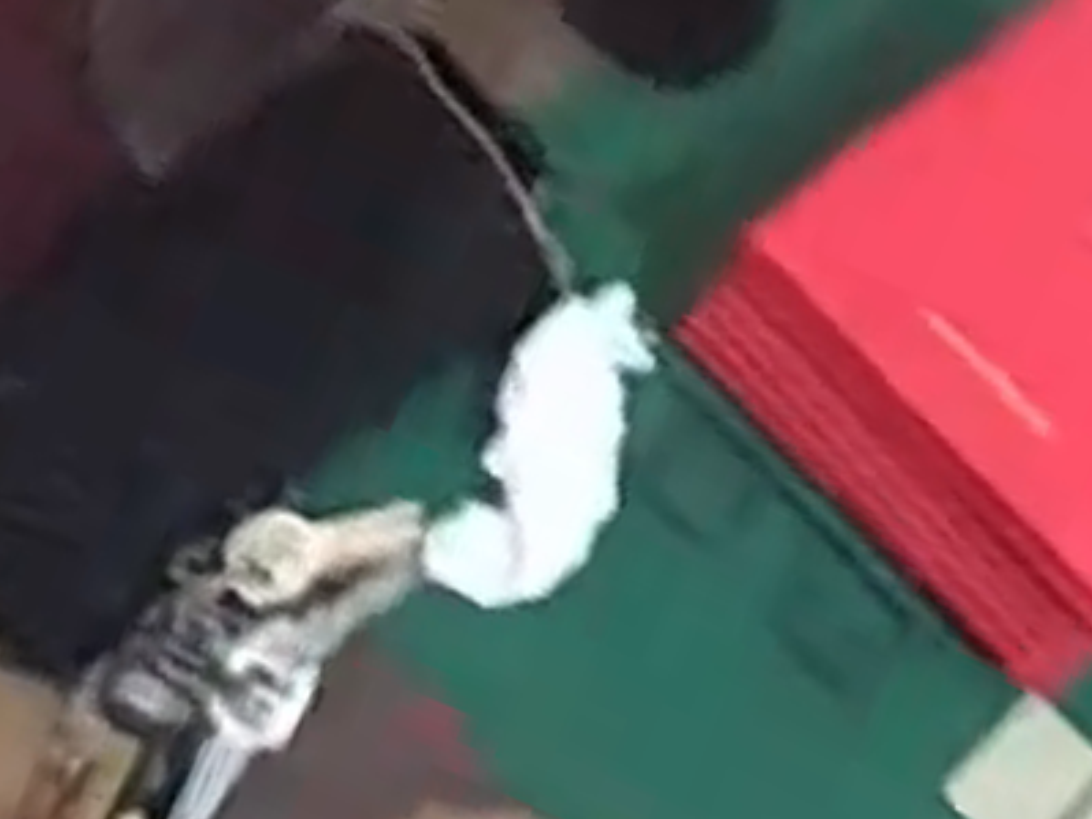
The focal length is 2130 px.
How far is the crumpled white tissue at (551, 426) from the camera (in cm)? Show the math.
Edges: (627, 287), (476, 608)
Real size: about 10.2 cm
Apparent size = sqrt((627 - 476)^2 + (608 - 287)^2) = 355 px
Distance = focal length * real size / apparent size = 2130 * 10.2 / 355 = 61.2 cm
